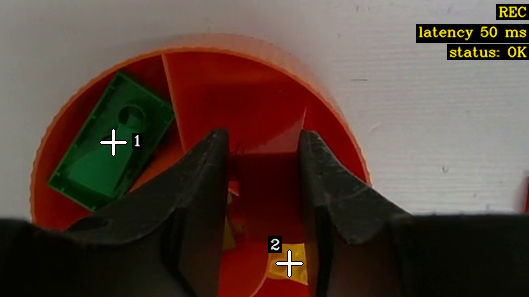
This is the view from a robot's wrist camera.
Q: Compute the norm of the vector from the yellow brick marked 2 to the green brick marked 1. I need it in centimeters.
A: 9.9
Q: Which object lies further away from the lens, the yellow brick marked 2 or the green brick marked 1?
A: yellow brick
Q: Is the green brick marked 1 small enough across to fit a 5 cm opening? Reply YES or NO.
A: YES.
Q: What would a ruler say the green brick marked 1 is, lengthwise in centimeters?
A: 6.0
